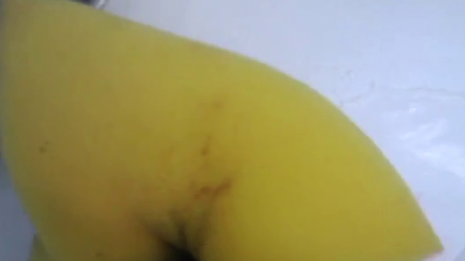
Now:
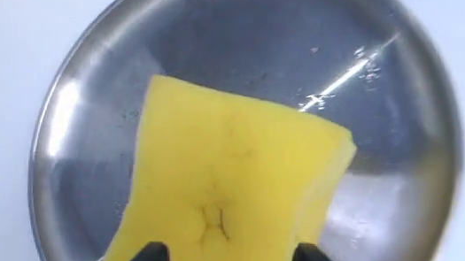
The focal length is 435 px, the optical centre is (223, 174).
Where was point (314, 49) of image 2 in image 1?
out of view
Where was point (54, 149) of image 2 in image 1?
out of view
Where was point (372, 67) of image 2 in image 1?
out of view
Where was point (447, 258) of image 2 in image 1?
out of view
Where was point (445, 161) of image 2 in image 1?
out of view
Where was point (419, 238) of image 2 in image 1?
out of view
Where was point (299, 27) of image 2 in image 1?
out of view
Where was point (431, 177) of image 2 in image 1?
out of view
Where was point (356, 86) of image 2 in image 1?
out of view
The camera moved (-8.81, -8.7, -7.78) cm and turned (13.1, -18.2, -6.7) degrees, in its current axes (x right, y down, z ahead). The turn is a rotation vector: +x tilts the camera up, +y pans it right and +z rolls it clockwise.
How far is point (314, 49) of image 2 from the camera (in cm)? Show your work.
Same point in image 1: out of view, so can't triangulate
Depth ≈ 24.7 cm
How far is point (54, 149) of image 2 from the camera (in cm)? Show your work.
Same point in image 1: out of view, so can't triangulate
Depth ≈ 28.7 cm
